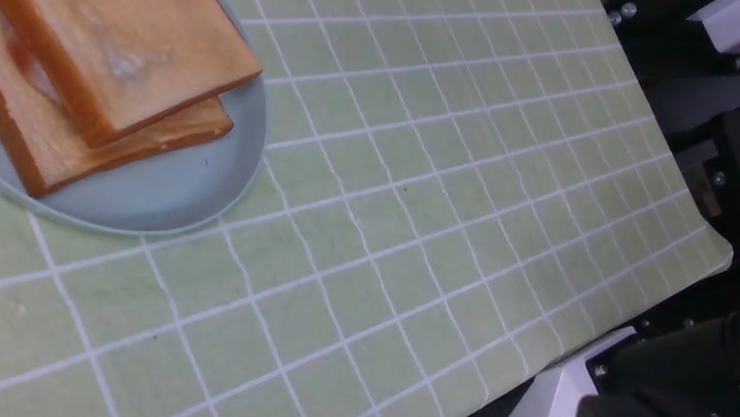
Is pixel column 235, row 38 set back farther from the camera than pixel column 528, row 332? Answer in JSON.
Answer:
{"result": false}
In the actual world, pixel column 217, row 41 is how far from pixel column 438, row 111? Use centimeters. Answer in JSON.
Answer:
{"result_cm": 22.4}
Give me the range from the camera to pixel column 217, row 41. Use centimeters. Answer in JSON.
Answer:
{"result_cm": 41.2}
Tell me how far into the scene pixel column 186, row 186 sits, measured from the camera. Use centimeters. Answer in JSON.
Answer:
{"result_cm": 41.1}
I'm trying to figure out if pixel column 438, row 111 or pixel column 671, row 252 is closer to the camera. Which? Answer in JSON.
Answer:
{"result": "pixel column 438, row 111"}
